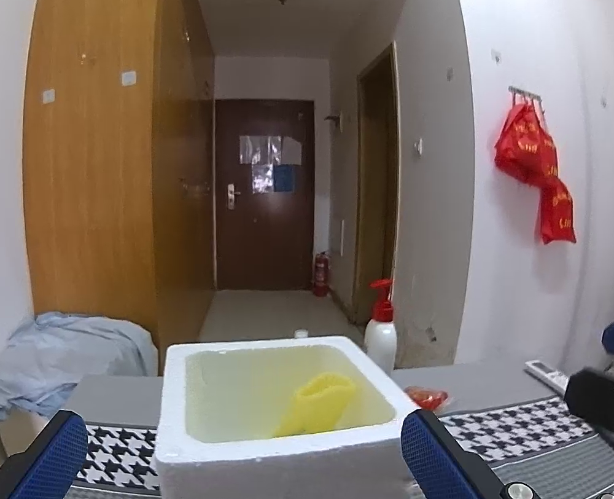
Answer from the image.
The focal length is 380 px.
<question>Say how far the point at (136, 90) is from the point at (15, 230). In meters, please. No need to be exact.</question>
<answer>0.75 m.</answer>
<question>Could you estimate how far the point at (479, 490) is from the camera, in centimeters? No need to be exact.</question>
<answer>7 cm.</answer>
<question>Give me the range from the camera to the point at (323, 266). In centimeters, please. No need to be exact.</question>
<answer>396 cm.</answer>
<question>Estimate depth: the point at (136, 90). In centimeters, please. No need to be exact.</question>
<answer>128 cm.</answer>
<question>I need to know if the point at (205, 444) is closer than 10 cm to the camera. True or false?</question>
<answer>False.</answer>
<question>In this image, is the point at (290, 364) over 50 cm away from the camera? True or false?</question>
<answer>False.</answer>
